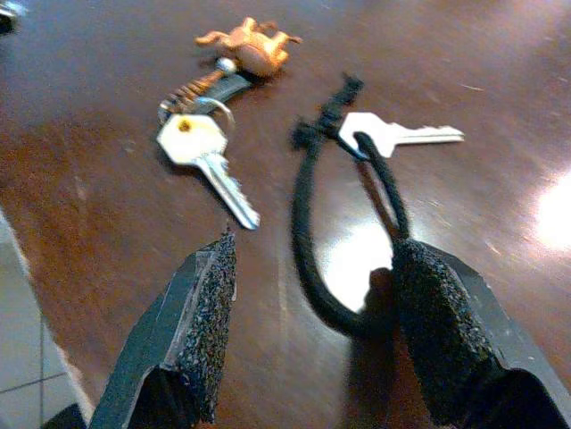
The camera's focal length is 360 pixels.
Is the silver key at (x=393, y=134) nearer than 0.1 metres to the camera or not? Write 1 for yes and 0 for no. 0
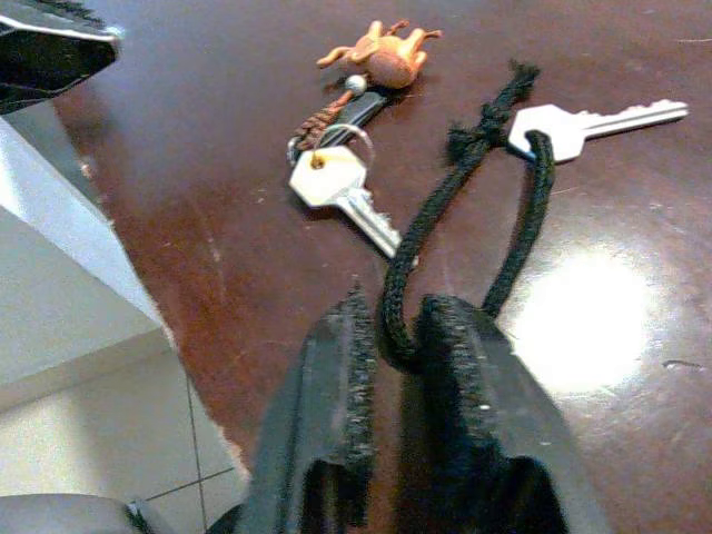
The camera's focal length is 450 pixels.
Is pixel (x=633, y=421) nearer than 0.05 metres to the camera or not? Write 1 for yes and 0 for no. 0
